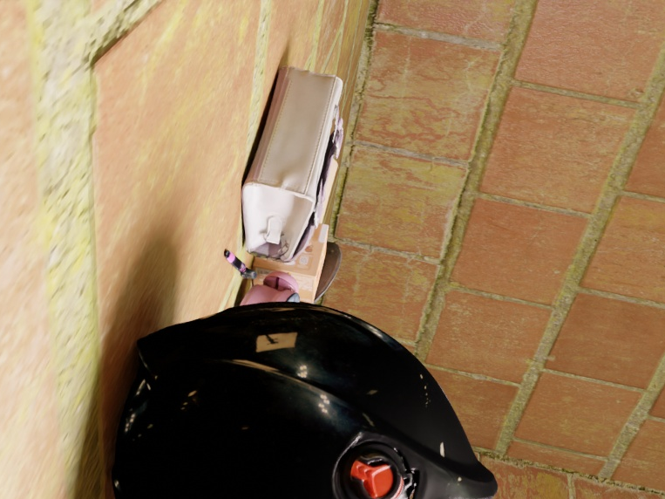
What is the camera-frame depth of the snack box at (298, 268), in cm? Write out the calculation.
Edge pixels: (314, 230), (314, 303)
Actual span across the line of sight ≈ 10.6 cm
Span in the image = 303 − 230 = 73 px
Focal length ≈ 800 px
Depth = focal length × actual span ÷ span in the image = 800 × 10.6 ÷ 73 = 116.2 cm
